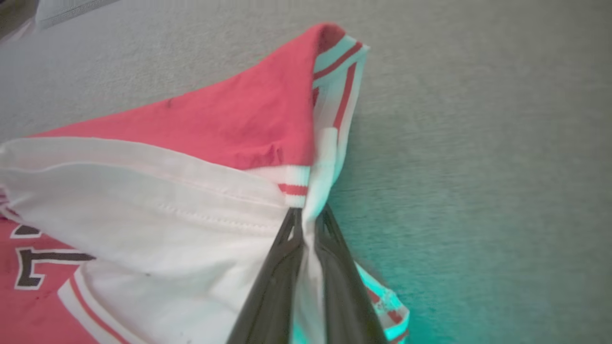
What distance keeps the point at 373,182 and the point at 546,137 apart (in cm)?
9.3

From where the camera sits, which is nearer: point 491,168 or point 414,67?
point 491,168

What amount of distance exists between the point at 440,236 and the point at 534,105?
0.094 meters

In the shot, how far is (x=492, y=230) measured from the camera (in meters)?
0.106

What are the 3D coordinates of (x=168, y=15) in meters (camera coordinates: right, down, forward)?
(-0.124, -0.158, 0.204)

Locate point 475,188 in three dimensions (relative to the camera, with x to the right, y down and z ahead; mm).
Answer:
(82, -1, 112)

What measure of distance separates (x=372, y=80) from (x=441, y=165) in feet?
0.215

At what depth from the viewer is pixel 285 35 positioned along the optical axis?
0.168 metres

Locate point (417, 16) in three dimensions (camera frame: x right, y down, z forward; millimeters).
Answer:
(78, -123, 162)

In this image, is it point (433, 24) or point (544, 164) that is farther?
point (433, 24)

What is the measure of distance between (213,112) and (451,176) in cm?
13.6

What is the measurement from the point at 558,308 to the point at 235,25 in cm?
25.6

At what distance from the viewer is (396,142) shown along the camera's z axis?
0.125 metres

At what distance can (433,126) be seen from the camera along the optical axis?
0.126 meters

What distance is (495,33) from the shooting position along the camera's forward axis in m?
0.148

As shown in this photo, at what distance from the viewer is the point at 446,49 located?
0.478 feet

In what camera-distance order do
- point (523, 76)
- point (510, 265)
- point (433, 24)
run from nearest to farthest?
1. point (510, 265)
2. point (523, 76)
3. point (433, 24)

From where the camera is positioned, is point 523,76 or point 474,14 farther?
point 474,14

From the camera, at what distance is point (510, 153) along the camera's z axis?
11.6 cm

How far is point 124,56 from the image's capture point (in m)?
0.184

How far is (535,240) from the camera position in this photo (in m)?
0.102

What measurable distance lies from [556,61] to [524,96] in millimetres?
40

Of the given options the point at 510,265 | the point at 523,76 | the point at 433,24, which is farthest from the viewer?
the point at 433,24
